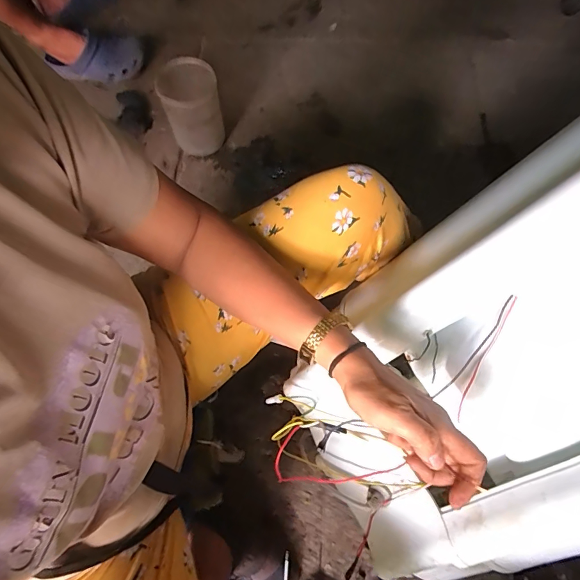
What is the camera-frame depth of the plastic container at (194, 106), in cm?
93.0
